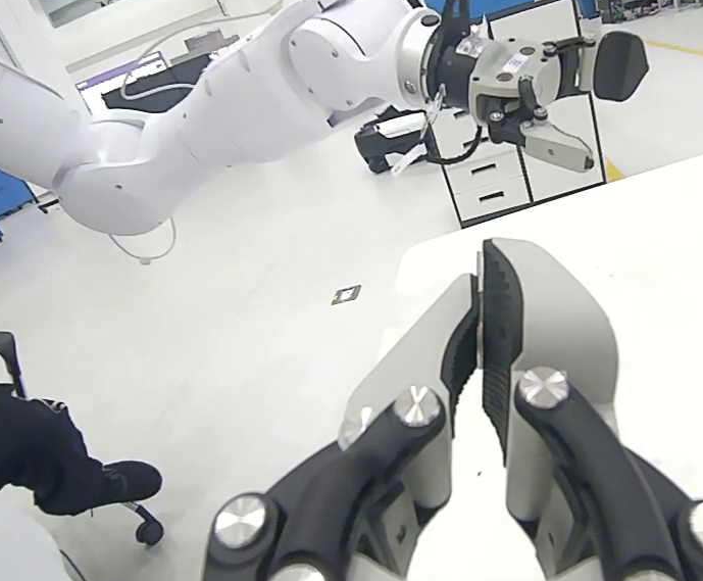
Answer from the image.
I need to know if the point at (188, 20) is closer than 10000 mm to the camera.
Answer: Yes.
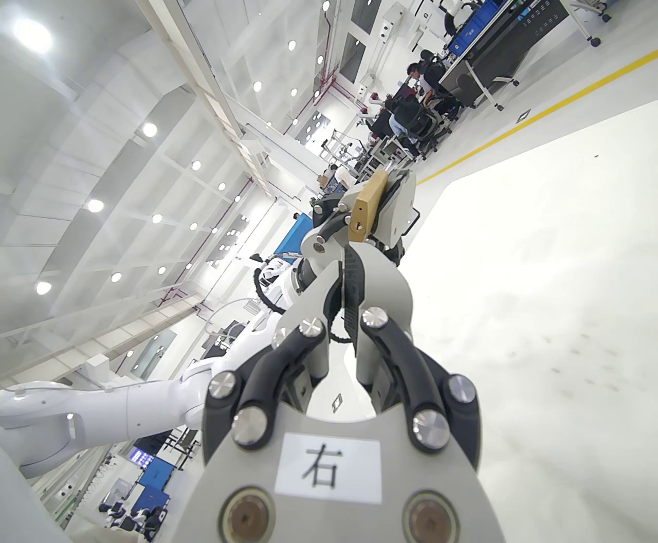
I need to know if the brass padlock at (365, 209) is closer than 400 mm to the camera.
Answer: Yes.
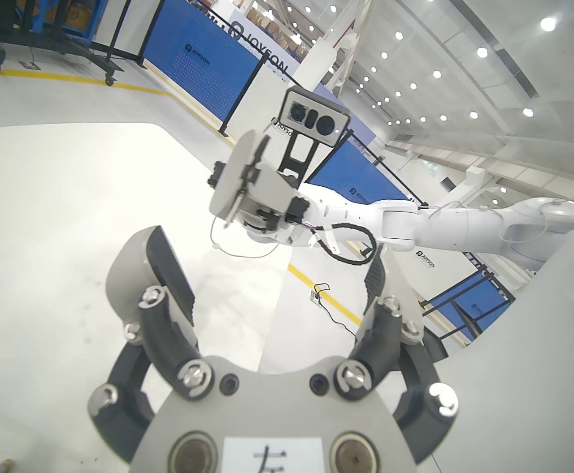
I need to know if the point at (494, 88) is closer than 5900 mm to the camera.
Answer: Yes.
